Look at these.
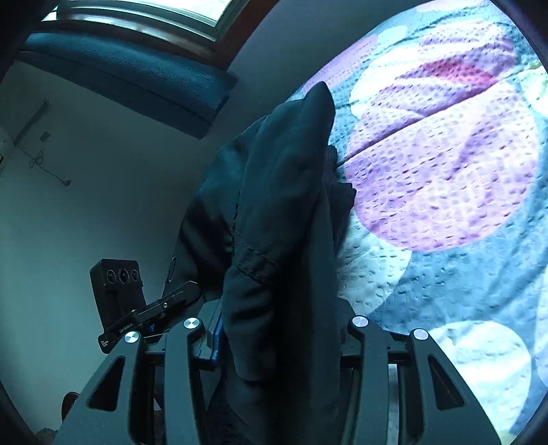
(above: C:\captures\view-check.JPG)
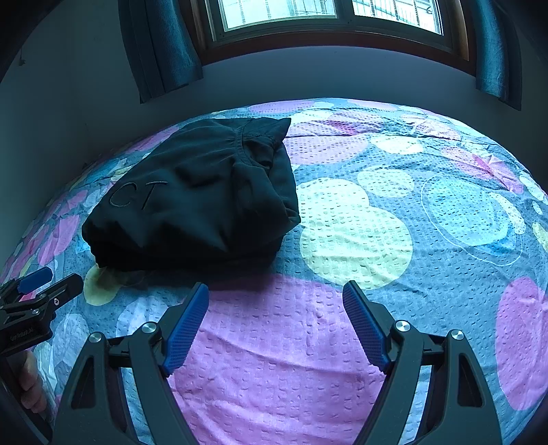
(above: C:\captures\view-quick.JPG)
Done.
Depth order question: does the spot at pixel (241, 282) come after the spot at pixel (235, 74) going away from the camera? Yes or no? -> No.
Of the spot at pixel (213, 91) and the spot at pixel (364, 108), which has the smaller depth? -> For the spot at pixel (213, 91) versus the spot at pixel (364, 108), closer to the camera is the spot at pixel (364, 108).
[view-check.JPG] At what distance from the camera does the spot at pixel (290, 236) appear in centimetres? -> The spot at pixel (290, 236) sits 9.0 cm from the camera.
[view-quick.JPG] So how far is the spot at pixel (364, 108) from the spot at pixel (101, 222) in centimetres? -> The actual distance between the spot at pixel (364, 108) and the spot at pixel (101, 222) is close to 53.5 cm.
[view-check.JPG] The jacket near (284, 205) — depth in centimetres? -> Seen from the camera, the jacket near (284, 205) lies at a depth of 9.0 cm.
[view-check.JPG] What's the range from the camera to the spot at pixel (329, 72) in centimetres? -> The spot at pixel (329, 72) lies at roughly 27.5 cm from the camera.
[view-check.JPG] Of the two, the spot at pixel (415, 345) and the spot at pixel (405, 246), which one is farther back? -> From the camera's viewpoint, the farther of the spot at pixel (415, 345) and the spot at pixel (405, 246) is the spot at pixel (405, 246).
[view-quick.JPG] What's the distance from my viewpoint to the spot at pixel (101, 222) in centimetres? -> The depth at the spot at pixel (101, 222) is 16.3 cm.
